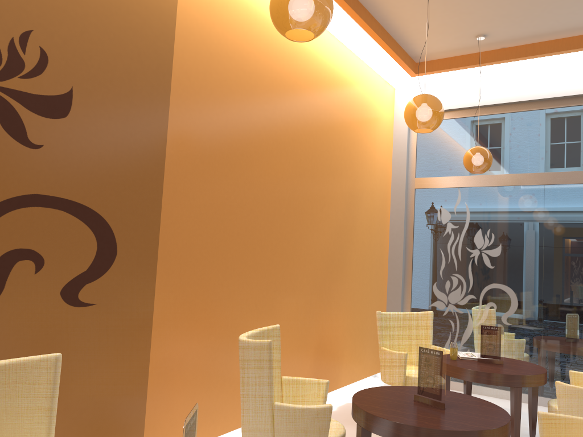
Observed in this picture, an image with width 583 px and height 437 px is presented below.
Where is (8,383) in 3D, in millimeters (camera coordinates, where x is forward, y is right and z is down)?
(2029, -1136, 665)

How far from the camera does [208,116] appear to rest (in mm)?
3730

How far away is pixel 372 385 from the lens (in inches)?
242

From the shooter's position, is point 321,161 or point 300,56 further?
point 321,161

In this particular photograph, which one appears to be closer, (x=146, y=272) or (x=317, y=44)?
(x=146, y=272)

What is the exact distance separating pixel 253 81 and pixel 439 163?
3.26m

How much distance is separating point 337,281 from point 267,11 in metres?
2.80

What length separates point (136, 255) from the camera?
10.4ft

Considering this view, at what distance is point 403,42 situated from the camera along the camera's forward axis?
226 inches

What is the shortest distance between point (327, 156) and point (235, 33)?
1.72 m

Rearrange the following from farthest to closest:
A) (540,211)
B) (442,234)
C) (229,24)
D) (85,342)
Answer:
1. (442,234)
2. (540,211)
3. (229,24)
4. (85,342)

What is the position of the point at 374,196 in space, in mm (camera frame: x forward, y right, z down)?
(6301, 1034, -281)

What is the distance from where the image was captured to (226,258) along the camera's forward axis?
3.91 m

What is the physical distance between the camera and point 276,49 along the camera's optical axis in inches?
177

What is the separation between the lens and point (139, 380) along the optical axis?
10.5ft

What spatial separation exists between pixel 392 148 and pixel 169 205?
163 inches

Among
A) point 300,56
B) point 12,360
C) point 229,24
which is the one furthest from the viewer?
point 300,56

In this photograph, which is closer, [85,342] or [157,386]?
[85,342]

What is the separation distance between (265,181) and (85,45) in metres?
1.87

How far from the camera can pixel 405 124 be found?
675 centimetres

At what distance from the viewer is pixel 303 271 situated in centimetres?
488

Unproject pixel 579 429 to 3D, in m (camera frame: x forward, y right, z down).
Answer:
(2.81, 1.60, 1.18)

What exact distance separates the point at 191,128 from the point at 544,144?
171 inches
